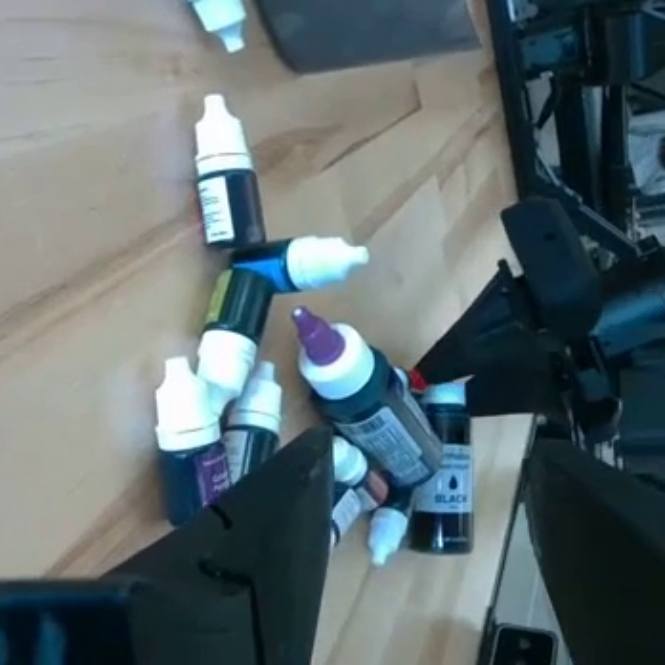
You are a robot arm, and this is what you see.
1. If the white cap at column 188, row 421 were shoved sideways into the small dark food coloring bottle at column 442, row 518, which side of the white cap at column 188, row 421 would take the hit, right or left, as the camera sees it?
right
2. Would the small dark food coloring bottle at column 442, row 518 be in the half of this photo touching the neighbouring image if the neighbour went on the right?
yes
3. Would the small dark food coloring bottle at column 442, row 518 lead if the small dark food coloring bottle at column 442, row 518 and the white cap at column 188, row 421 got reeled in toward the camera together?
no
4. Adding atmospheric haze in post, where far objects fade toward gray, which of the white cap at column 188, row 421 or the small dark food coloring bottle at column 442, row 518 would keep more of its original color?
the white cap
